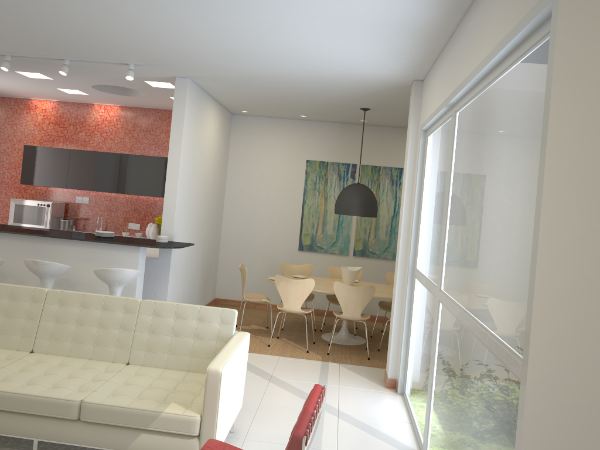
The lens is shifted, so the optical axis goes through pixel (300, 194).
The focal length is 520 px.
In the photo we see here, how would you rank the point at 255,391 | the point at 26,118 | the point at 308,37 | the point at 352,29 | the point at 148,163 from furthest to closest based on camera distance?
the point at 26,118, the point at 148,163, the point at 255,391, the point at 308,37, the point at 352,29

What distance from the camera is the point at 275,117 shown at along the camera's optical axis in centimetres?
867

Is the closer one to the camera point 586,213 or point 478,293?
point 586,213

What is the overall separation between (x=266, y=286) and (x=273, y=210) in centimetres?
126

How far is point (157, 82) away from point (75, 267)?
8.44 feet

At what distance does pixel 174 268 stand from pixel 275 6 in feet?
12.3

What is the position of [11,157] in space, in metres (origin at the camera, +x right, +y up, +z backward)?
(-5.03, 0.64, -9.04)

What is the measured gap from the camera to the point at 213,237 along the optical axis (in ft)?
26.8

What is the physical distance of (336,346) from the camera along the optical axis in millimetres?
6743

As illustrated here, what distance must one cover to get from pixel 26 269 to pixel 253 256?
3689 mm

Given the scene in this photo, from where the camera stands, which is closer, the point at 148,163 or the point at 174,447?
the point at 174,447

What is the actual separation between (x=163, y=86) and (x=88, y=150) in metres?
2.41

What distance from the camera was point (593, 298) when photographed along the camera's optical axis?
142 cm

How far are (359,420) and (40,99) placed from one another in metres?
7.70

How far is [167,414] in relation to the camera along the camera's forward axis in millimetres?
3227

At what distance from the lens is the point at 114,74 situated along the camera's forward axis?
6.45 m

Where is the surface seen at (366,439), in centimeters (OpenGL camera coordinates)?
(52, -193, -409)

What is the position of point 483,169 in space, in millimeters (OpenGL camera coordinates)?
(1042, 144, -2951)

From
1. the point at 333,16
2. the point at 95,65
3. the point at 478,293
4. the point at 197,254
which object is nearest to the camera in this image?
the point at 478,293

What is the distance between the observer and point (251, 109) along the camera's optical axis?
321 inches

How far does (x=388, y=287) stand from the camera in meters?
7.36

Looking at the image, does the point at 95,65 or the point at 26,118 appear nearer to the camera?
the point at 95,65

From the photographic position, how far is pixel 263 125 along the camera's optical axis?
8675mm
